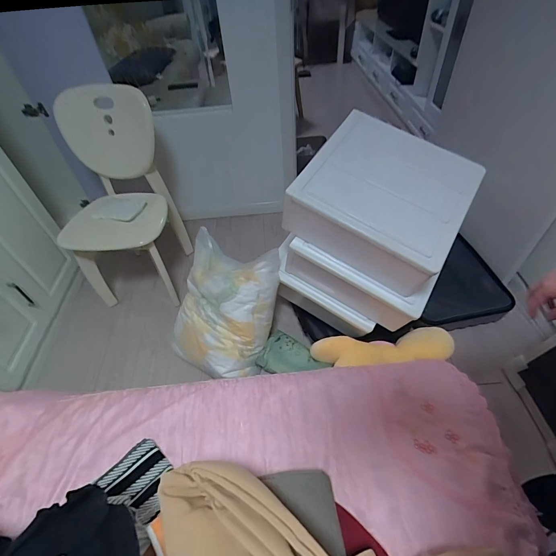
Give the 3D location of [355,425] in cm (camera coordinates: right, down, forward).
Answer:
(18.3, 34.9, 76.6)

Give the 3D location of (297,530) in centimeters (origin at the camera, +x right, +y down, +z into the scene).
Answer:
(2.7, 36.3, 46.4)

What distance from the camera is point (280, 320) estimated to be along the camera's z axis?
143.8 centimetres

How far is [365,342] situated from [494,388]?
55.5 cm

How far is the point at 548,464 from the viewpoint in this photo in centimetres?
102.2

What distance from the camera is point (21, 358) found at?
1.270 meters

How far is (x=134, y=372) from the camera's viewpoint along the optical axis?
59.86 inches

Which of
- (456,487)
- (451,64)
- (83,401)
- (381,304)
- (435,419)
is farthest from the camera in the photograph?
(451,64)

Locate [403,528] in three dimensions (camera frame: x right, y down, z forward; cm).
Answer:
(24.6, 49.1, 63.3)

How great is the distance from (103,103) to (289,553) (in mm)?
1557

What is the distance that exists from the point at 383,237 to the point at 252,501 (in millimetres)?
700

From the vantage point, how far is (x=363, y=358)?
1.147 m

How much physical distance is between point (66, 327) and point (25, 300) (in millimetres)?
204

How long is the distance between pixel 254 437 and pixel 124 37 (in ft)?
5.795

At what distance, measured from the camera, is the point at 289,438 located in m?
0.748

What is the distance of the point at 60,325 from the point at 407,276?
146.3 centimetres

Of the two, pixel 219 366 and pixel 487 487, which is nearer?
pixel 487 487

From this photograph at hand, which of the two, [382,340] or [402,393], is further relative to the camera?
[382,340]

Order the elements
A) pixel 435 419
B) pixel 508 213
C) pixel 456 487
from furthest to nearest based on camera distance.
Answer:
pixel 508 213 → pixel 435 419 → pixel 456 487

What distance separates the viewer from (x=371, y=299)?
1.046 metres

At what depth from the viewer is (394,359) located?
113.4cm

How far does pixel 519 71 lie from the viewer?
1.335 m

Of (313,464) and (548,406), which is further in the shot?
(548,406)
